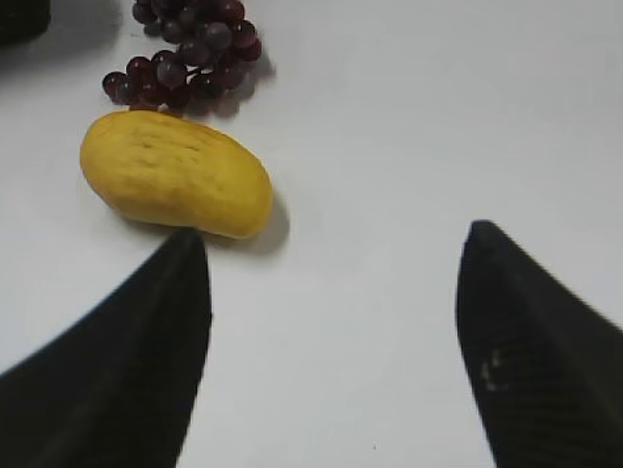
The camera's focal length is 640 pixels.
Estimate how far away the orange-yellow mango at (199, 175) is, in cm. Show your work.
True size ≈ 10.7 cm
Opposite edges: (80, 154), (273, 189)
Size in pixels = √((273 − 80)² + (189 − 154)²) = 196 px
Depth = focal length × true size ÷ size in pixels = 640 × 10.7 ÷ 196 = 34.9 cm
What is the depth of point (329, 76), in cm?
44.4
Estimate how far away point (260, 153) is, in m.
0.407
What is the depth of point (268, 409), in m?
0.315
